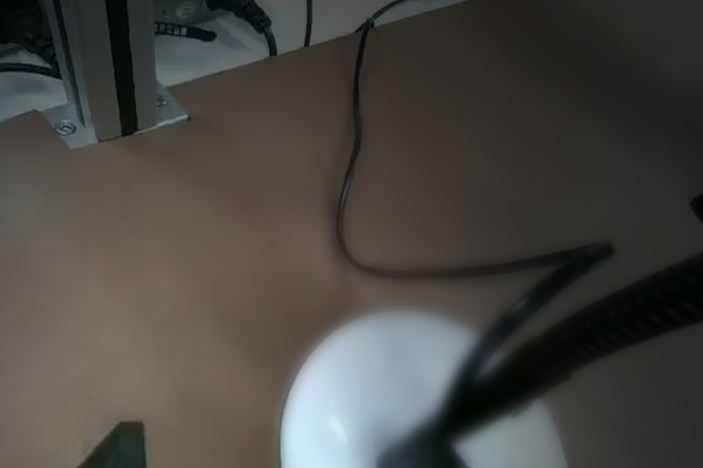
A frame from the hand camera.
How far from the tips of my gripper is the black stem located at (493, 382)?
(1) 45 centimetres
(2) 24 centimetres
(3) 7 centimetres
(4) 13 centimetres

3

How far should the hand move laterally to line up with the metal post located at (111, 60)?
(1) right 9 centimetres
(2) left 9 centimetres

2

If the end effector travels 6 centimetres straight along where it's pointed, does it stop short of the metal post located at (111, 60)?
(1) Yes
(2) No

1

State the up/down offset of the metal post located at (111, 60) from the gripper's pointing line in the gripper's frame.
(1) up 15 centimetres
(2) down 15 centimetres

1

